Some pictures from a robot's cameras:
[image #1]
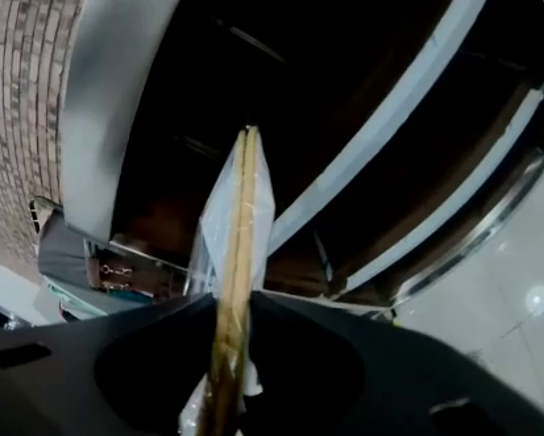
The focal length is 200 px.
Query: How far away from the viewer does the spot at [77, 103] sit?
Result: 4.0 in.
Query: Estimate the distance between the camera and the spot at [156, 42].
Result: 3.6 in.
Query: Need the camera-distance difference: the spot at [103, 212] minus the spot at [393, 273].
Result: -17.2 in.
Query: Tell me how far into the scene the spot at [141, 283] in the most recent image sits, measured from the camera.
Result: 15.2 in.
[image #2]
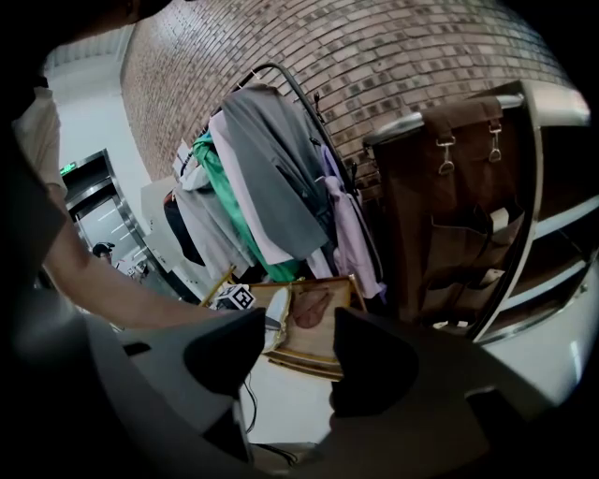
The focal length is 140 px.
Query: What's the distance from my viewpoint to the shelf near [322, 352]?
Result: 12.6 in.
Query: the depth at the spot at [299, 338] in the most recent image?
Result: 15.1 in.
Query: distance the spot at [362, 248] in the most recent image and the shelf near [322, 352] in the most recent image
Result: 12.7 in.
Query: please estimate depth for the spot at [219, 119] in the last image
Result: 11.6 in.
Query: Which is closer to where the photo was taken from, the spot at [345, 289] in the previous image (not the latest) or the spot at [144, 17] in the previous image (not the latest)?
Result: The spot at [144, 17] in the previous image (not the latest).
